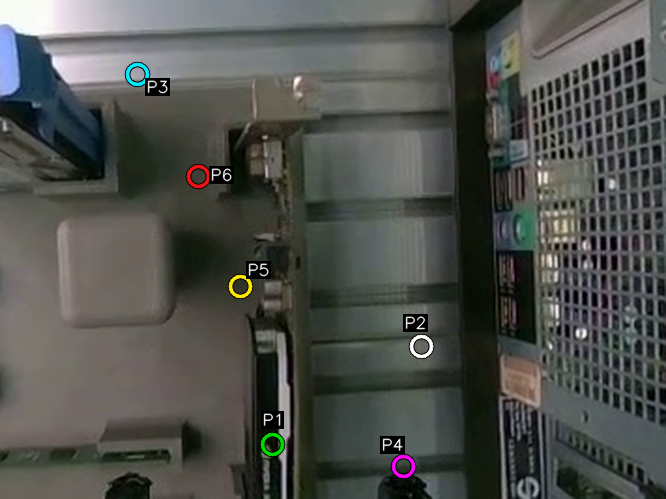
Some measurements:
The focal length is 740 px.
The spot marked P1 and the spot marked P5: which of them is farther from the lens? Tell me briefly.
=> The spot marked P5 is further away.
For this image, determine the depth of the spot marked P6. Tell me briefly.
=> Maybe 32.4 cm.
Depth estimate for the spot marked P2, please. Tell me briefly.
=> Looks like 34.6 cm.
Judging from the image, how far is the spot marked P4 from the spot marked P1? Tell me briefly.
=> Close to 11.1 cm.
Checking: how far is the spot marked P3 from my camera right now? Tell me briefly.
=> About 32.6 cm.
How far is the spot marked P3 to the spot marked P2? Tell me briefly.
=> About 17.9 cm, straight-line.
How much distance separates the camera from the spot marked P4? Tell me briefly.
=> It's roughly 34.5 cm from the lens.
